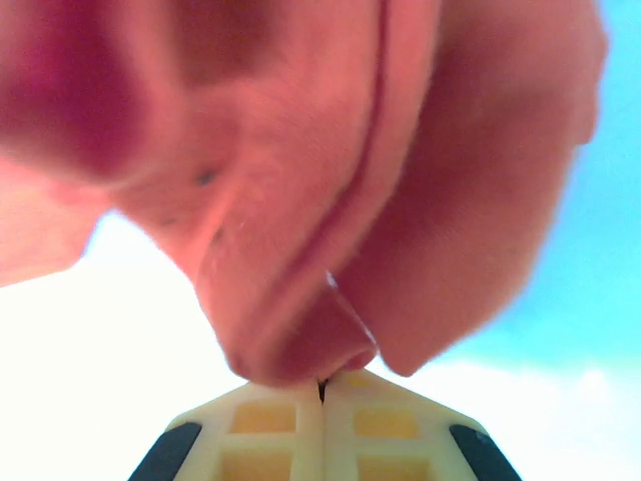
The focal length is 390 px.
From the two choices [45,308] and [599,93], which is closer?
[599,93]

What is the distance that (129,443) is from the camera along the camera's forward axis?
0.496 feet

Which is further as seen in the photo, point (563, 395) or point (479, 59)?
point (563, 395)

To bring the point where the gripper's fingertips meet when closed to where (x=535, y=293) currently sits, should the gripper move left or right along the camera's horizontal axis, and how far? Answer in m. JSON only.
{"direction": "right", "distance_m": 0.055}

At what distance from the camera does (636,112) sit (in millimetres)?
90

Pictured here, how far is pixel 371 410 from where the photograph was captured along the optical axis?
71mm

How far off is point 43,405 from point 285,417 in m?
0.14

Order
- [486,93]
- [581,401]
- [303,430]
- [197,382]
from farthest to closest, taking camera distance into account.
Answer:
[197,382], [581,401], [486,93], [303,430]

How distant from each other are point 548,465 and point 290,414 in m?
0.09

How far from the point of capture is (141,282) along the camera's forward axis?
13.6 centimetres

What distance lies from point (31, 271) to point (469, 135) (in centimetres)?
15.3

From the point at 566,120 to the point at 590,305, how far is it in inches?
1.87

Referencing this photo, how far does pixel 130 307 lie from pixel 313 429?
10.2 cm

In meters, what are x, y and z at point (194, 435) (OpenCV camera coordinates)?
(-0.019, 0.030, 0.060)

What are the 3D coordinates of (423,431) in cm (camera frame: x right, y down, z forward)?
(1.7, 3.0, 6.2)

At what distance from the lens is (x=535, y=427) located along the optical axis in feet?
0.36

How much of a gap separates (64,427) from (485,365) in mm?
164

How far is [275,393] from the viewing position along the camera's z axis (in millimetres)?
74

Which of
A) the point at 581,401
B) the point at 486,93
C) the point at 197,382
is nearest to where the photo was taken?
the point at 486,93

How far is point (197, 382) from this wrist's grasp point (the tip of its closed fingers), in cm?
6.3

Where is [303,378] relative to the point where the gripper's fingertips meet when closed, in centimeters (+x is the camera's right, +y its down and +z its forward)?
(-0.4, -0.5, -1.3)

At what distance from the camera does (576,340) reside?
0.10 m

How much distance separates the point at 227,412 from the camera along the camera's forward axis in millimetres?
67

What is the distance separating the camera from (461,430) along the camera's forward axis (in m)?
0.06

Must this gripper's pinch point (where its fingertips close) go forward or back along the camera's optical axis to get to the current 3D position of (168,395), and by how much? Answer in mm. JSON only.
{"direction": "forward", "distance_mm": 48}

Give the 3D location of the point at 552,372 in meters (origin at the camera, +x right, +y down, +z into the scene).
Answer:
(0.063, 0.035, 0.105)
